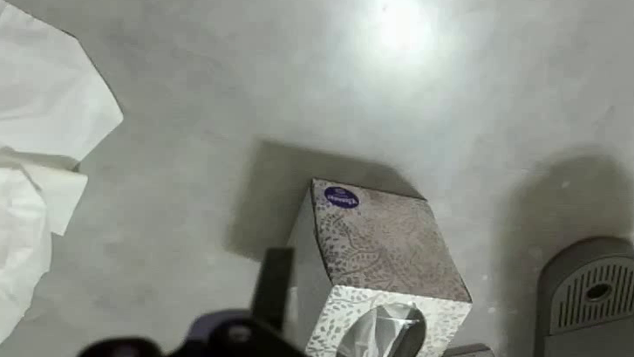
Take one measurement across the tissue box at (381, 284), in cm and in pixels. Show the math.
Actual span ≈ 14.3 cm
Edges: (296, 252), (464, 317)
Span in the image = √((464 − 296)² + (317 − 252)²) = 180 px
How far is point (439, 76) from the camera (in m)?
0.50
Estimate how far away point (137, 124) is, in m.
0.49
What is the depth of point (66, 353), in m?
0.63
